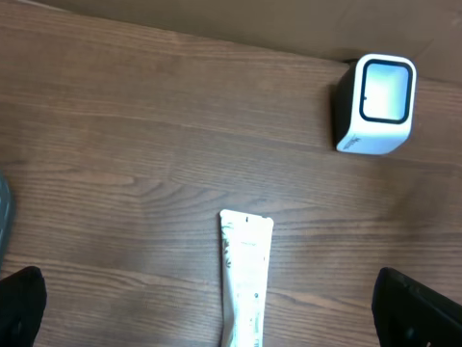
Prompt: Is the white printed tube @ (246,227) found on the right side of the jaws from the camera's view? True or false?
Response: true

Prompt: How far must the end effector move forward until its tips are level with the white printed tube?
Response: 27 centimetres

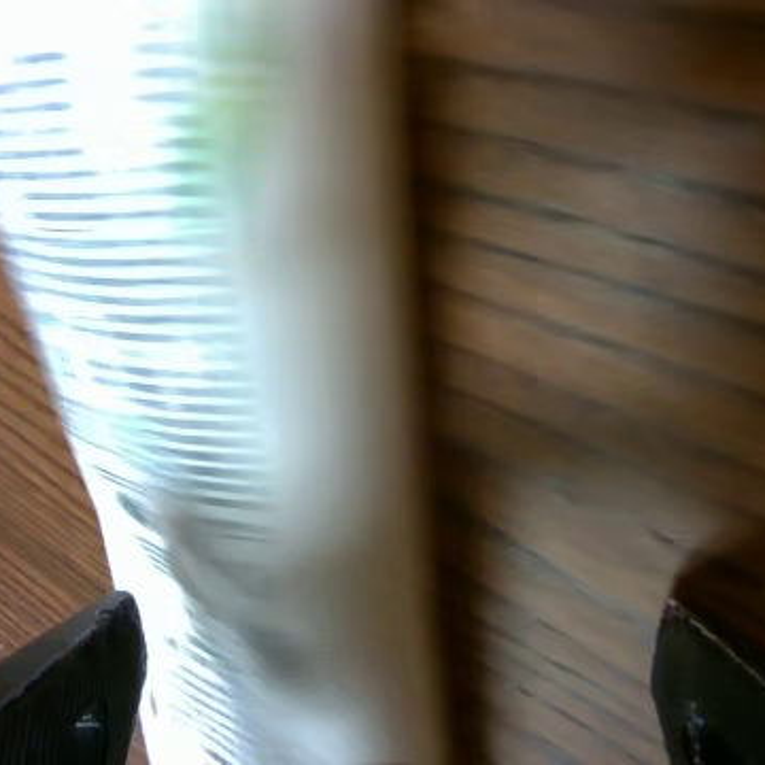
Prompt: Is the tube found on the right side of the jaws from the camera's view? True or false?
Response: false

Prompt: How far must the end effector move forward until its tips are level with the tube?
Response: 3 centimetres

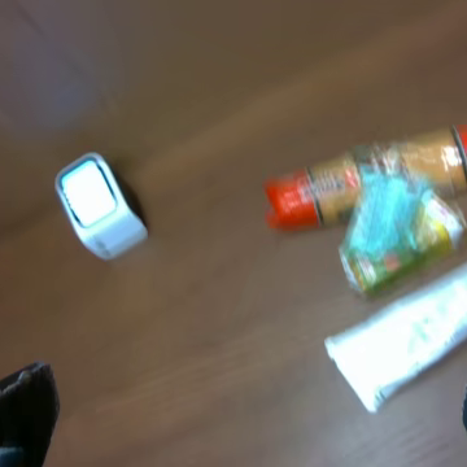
Prompt: Is the white printed tube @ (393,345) found on the right side of the jaws from the camera's view? True or false?
Response: true

Prompt: How far must the end effector move forward until its tips are level with the white printed tube?
Response: 28 centimetres

